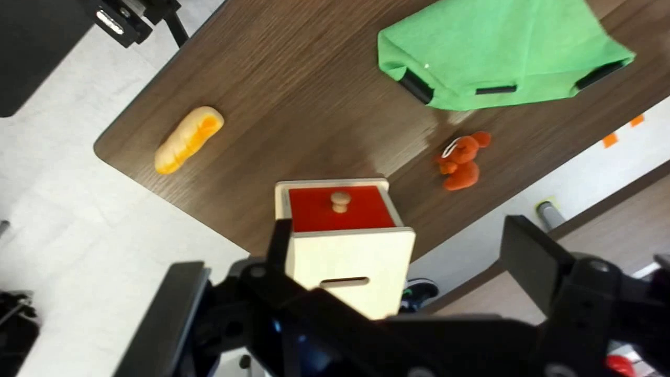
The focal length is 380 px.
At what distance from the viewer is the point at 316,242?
1.370 ft

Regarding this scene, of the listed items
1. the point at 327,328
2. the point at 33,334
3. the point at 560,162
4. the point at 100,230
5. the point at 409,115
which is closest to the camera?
the point at 327,328

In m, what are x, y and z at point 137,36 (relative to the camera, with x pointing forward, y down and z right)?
(0.282, -0.112, -0.145)

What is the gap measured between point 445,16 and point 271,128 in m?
0.215

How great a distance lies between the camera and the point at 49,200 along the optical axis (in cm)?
122.3

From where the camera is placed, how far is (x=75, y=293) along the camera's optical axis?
147.6cm

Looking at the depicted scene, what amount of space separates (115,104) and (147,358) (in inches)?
46.85

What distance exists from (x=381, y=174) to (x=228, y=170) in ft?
0.632

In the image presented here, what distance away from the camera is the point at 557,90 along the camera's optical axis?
0.456m

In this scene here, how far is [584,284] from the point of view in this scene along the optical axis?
0.324 feet

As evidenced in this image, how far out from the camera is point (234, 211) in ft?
1.643

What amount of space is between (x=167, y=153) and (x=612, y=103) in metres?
0.540

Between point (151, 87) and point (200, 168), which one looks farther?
point (200, 168)

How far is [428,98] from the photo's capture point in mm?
431

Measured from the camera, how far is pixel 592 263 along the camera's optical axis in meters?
0.112

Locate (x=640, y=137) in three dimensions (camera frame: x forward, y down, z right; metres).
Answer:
(1.267, -0.169, 1.009)

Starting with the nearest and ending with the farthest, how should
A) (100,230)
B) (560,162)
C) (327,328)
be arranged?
(327,328) → (560,162) → (100,230)

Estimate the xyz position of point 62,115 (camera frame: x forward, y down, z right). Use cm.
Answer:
(107.3, -20.6, -75.9)

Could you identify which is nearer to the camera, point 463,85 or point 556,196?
point 463,85

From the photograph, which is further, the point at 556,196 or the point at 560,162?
the point at 556,196

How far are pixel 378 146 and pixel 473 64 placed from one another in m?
0.140

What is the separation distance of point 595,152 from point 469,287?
1118 mm

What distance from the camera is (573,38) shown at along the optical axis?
1.353ft
